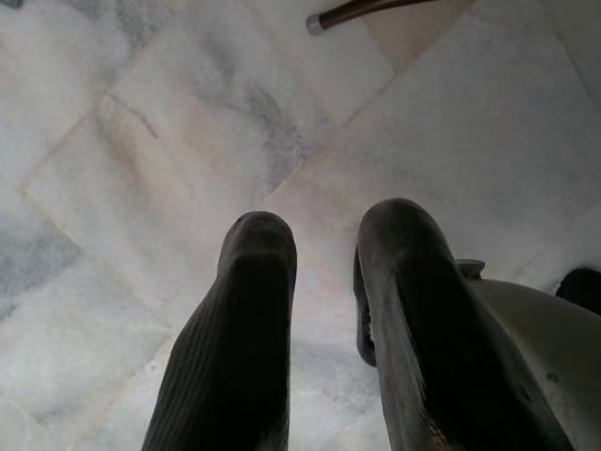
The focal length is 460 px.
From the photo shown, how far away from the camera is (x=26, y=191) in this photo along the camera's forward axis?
2.234 feet

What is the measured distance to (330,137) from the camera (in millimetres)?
654

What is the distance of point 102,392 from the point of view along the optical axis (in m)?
0.705

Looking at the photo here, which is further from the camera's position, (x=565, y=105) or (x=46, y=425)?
(x=46, y=425)

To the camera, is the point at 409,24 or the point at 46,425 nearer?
the point at 409,24

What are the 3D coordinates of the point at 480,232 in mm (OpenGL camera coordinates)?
(254, -10, -658)

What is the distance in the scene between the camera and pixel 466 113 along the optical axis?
0.645m

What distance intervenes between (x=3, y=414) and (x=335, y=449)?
1.660 ft

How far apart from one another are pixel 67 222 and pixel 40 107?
17.2 centimetres

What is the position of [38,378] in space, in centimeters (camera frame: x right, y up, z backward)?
(-39.7, -23.2, -70.8)

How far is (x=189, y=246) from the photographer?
67.6cm

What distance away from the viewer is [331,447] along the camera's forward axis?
2.262 feet

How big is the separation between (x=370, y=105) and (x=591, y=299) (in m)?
0.408

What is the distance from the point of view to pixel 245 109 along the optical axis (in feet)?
2.152

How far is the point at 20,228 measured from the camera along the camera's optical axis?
68.6 cm

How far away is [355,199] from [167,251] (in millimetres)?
284

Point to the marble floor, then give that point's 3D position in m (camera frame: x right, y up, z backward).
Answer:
(104, 155), at (-0.285, 0.102, -0.671)
